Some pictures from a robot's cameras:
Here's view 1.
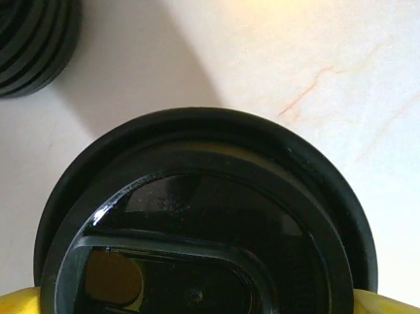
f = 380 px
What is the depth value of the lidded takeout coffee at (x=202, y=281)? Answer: 91 mm, roughly.
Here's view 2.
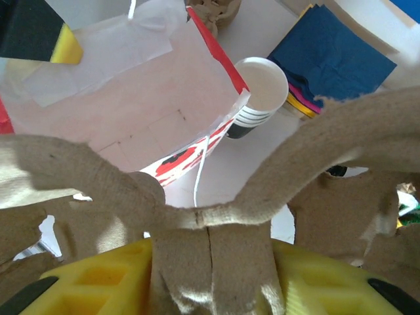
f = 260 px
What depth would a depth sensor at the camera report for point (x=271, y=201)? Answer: It's roughly 61 mm from the lens.
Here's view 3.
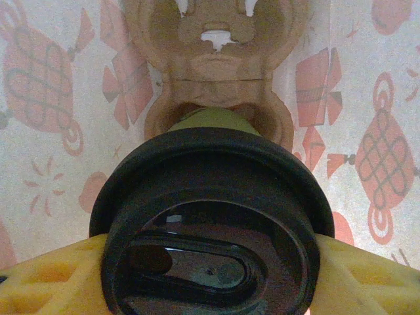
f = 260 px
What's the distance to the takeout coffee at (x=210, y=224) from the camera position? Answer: Its depth is about 74 mm.
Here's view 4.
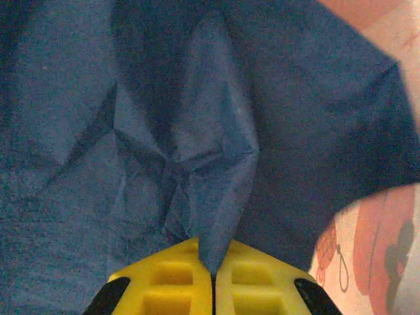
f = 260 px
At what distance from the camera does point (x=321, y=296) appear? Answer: Maybe 57 mm.
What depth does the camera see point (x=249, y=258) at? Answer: Somewhere near 74 mm.
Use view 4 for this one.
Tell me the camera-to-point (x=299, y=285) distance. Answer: Depth: 61 mm.
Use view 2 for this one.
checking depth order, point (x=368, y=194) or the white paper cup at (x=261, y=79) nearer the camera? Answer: Point (x=368, y=194), I think.
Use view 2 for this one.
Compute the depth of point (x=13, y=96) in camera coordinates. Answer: Roughly 219 mm.
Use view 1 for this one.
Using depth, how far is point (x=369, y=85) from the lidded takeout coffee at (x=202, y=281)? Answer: 152 mm or so.
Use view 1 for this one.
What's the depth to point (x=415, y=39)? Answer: The camera is 198 mm from point (x=415, y=39).
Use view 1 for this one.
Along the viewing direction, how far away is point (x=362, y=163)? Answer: Close to 201 mm.
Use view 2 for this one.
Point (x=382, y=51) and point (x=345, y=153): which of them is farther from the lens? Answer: Farther: point (x=382, y=51)
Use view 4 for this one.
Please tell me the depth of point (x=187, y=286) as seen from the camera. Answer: Maybe 60 mm.
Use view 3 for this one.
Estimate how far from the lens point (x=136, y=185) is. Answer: I'd say 80 mm.
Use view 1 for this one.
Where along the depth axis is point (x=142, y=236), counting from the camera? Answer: 86 mm from the camera.
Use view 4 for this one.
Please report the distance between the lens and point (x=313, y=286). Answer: Roughly 60 mm from the viewpoint.
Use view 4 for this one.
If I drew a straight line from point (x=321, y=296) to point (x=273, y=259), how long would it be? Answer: Around 18 mm, point to point.
